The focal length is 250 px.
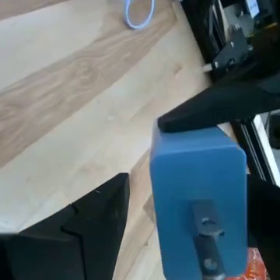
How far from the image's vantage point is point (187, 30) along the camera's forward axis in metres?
0.426

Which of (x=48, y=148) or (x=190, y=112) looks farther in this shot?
(x=48, y=148)

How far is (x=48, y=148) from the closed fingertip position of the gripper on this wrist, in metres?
0.151

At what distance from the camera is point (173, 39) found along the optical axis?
1.275ft

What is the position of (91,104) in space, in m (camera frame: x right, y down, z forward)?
(-0.048, -0.036, 0.260)

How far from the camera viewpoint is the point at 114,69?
11.43 inches

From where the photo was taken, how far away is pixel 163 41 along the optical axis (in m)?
0.368

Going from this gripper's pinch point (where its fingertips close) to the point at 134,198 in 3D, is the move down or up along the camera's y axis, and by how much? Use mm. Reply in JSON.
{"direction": "down", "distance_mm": 46}

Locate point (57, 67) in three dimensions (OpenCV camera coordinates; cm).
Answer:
(-7.5, -6.6, 23.8)

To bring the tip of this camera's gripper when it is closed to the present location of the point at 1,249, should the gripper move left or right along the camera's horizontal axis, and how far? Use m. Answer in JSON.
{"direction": "left", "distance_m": 0.040}

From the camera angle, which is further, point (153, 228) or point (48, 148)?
point (153, 228)

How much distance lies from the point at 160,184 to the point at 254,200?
41mm

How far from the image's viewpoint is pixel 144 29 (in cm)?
33.9

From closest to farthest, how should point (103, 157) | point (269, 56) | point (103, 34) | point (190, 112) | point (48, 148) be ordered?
point (190, 112) → point (269, 56) → point (48, 148) → point (103, 157) → point (103, 34)

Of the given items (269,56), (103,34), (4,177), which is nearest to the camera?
(269,56)

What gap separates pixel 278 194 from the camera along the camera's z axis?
8.0 centimetres

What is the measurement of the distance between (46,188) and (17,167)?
29 millimetres

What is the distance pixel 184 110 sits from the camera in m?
0.094

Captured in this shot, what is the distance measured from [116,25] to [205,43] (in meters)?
0.203

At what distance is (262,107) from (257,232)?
0.046m

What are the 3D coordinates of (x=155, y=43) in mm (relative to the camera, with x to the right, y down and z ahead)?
(22, -136, 353)

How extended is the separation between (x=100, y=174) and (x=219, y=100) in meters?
0.186

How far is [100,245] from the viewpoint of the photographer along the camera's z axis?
0.073 metres

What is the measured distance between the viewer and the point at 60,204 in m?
0.223

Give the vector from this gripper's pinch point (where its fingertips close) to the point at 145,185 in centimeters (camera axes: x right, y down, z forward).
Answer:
(-1.3, 3.5, 19.4)

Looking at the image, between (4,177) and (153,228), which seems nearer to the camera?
(4,177)

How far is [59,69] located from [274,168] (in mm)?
599
